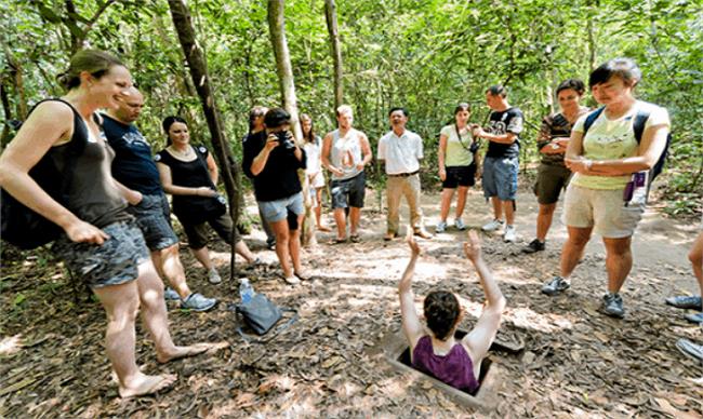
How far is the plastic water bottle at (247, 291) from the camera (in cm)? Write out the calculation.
Edge pixels: (245, 277), (245, 302)
True size ≈ 23.5 cm
Size in pixels = 302 - 277 = 25 px
Focal length ≈ 320 px
Depth = focal length * true size / size in pixels = 320 * 23.5 / 25 = 300.8 cm
